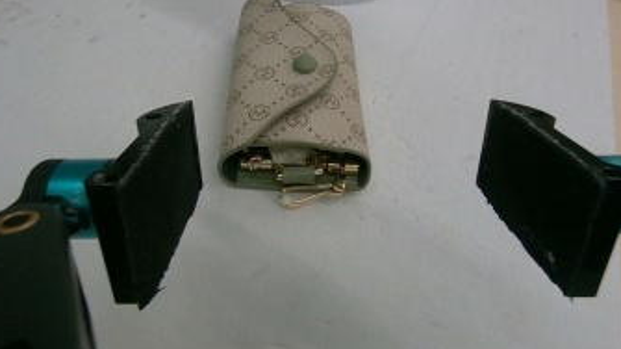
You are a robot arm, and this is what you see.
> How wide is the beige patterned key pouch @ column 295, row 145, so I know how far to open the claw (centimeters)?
5.5 centimeters.
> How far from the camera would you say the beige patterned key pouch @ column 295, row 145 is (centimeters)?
15.3 centimeters.
